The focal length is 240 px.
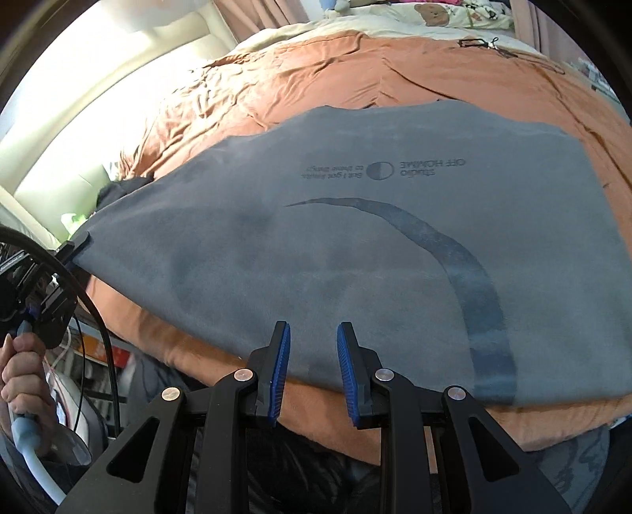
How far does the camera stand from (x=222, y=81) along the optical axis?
0.656 meters

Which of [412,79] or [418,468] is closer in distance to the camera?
[418,468]

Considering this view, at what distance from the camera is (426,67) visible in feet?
1.195

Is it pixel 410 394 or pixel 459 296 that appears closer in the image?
pixel 410 394

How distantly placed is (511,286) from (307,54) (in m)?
0.823

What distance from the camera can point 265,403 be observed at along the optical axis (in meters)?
0.072

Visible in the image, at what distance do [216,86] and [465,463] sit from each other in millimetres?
964

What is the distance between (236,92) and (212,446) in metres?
0.792

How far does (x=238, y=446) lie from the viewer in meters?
0.054

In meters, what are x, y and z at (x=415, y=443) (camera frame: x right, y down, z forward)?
(0.026, 0.045, 0.051)

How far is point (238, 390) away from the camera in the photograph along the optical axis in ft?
0.244

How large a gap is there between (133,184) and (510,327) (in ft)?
2.324

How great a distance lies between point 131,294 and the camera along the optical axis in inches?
7.62

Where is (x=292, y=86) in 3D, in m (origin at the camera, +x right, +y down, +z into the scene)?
(-0.053, -0.424, 0.478)

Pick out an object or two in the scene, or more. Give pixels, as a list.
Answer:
- grey cloth (355, 253)

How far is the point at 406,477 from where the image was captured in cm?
4.1

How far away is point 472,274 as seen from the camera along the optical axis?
140 mm

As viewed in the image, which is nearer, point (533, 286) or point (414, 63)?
point (533, 286)
